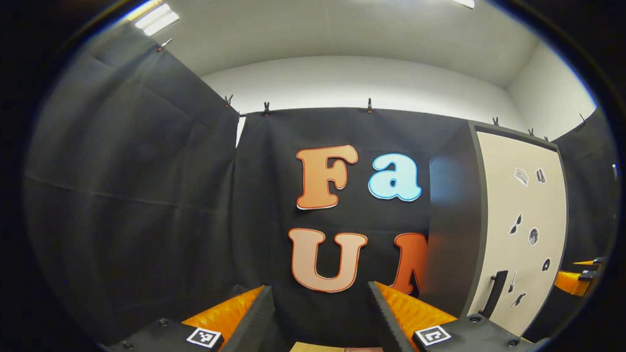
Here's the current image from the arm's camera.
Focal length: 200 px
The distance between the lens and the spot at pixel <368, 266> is 75 centimetres.
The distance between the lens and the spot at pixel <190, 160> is 69 centimetres.
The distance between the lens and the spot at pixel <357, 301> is 71 centimetres.
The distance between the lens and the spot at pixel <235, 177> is 99 centimetres.
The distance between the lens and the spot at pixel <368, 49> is 161 centimetres.
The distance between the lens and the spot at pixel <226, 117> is 96 centimetres.
